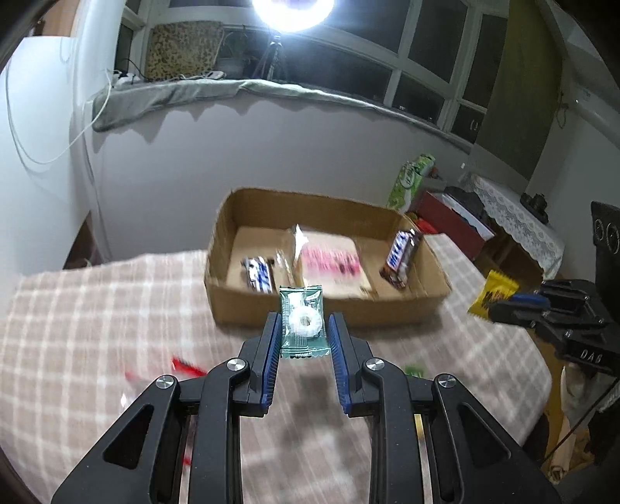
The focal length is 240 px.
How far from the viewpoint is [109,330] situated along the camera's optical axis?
0.175 m

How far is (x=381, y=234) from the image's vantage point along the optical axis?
36.9 cm

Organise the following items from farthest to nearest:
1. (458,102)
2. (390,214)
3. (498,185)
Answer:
(458,102) > (498,185) > (390,214)

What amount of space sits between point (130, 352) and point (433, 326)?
34.9 cm

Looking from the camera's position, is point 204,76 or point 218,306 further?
point 204,76

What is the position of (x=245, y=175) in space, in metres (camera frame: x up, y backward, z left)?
(0.240, -0.653, 0.174)

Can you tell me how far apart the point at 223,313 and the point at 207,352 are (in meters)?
0.042

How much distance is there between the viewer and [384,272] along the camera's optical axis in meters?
0.306

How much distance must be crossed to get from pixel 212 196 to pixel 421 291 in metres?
0.607

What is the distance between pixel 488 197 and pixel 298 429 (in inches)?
52.00

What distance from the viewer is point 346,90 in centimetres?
124.9

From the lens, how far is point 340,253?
0.276 m

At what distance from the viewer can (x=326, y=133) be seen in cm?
65.5

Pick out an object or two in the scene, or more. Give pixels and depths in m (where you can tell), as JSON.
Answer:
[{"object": "cardboard box", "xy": [248, 306], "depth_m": 0.195}, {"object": "green candy packet", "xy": [301, 319], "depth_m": 0.125}, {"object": "tabletop", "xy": [97, 310]}, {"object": "yellow packet", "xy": [489, 296], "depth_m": 0.139}]

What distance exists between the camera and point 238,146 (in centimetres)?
58.5

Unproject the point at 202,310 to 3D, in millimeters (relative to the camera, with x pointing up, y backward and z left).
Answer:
(-54, -228, 107)

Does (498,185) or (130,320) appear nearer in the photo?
(130,320)

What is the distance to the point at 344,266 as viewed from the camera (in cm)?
26.5
